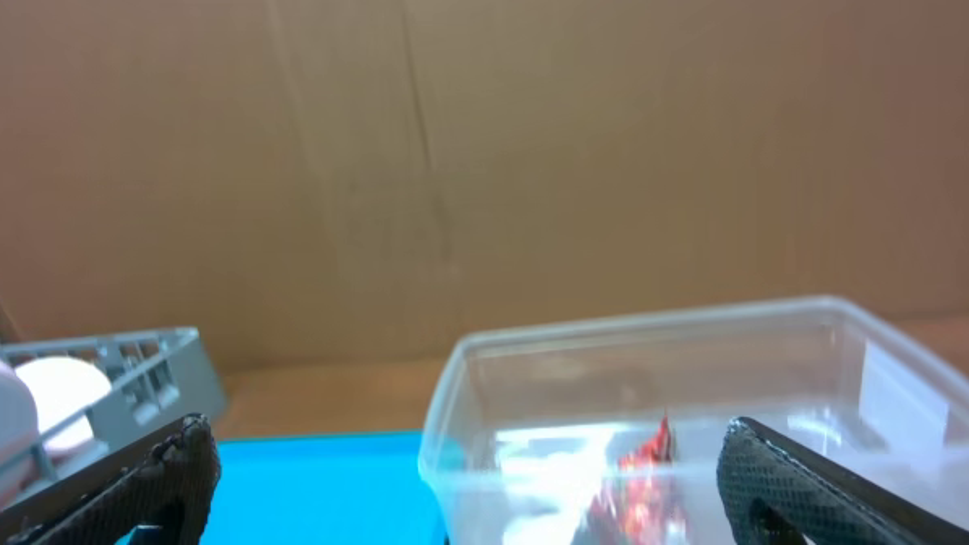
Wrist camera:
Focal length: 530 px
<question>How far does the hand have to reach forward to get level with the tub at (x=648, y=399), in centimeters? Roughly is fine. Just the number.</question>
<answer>30</answer>
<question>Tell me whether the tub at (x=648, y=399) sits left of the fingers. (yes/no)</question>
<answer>No.</answer>
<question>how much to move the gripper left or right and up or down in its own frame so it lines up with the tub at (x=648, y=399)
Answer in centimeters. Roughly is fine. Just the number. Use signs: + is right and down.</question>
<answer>16, 24</answer>
